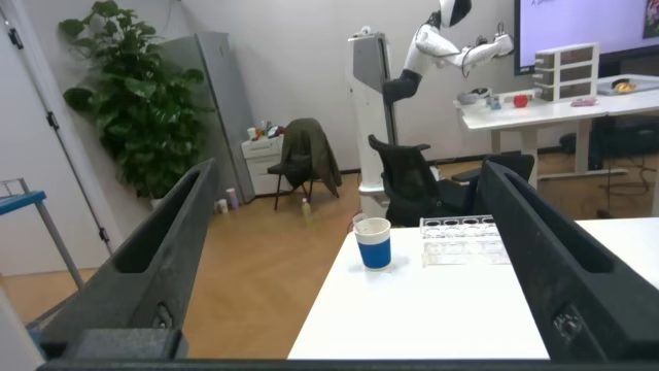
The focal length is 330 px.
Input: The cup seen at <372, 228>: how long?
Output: 10.4 cm
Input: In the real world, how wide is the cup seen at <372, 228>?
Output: 6.4 cm
